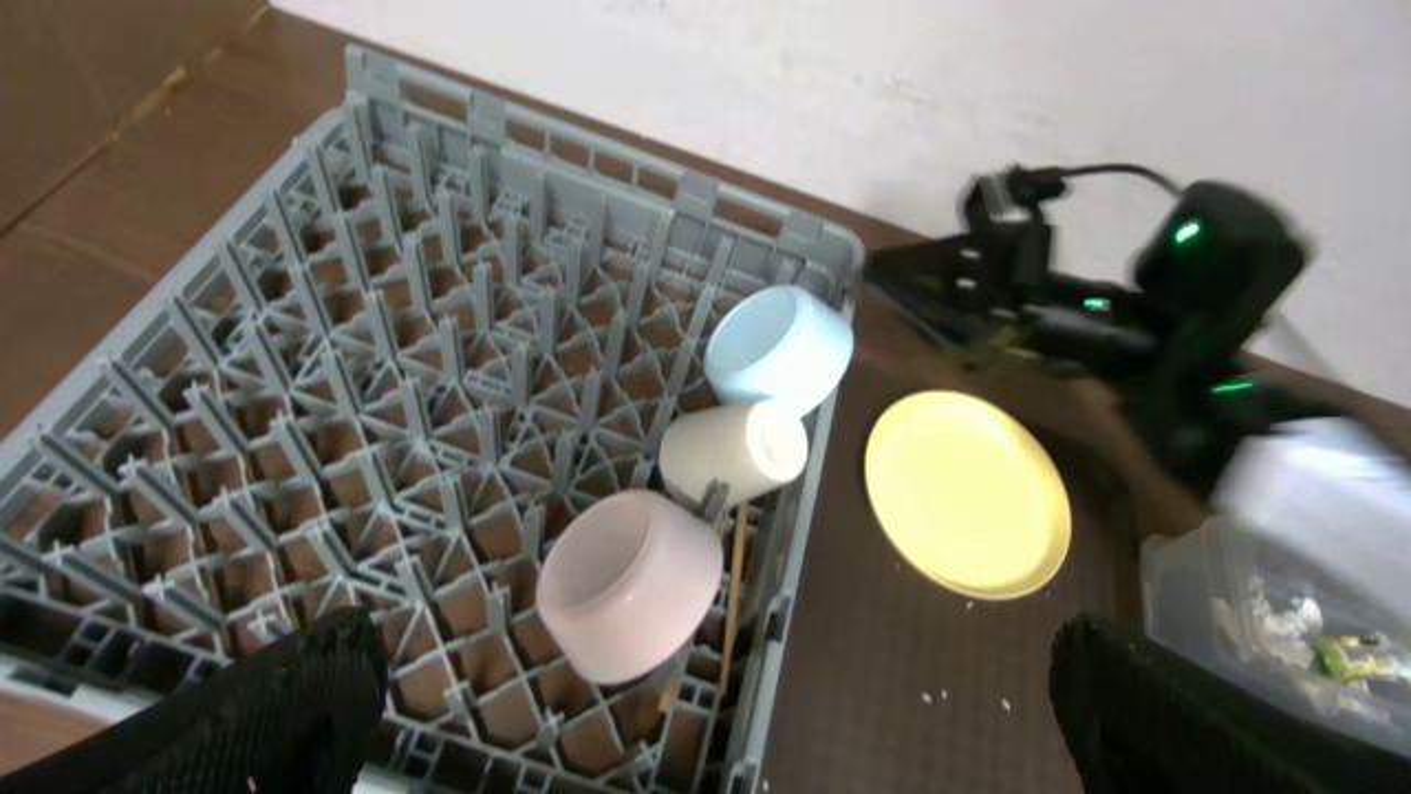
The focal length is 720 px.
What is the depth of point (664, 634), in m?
0.40
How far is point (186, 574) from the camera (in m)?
0.44
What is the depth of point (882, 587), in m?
0.55
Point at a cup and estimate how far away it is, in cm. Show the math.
Pixel: (629, 576)
Edges: (562, 649), (695, 516)
Size in pixels = sqrt((695 - 562)^2 + (649 - 516)^2) = 188 px
Real size: about 10.7 cm
Distance from the camera = focal length * real size / size in pixels = 720 * 10.7 / 188 = 41.0 cm
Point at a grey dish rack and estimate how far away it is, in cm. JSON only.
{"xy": [393, 376], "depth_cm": 54.8}
